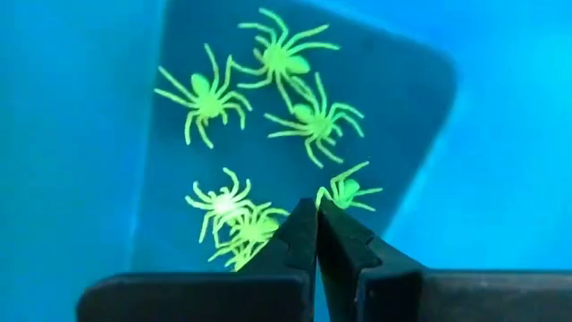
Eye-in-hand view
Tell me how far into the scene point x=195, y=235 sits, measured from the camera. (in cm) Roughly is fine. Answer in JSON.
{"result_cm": 13}
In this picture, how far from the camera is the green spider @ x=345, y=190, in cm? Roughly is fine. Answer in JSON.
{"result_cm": 12}
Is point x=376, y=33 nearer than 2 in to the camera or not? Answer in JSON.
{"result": false}
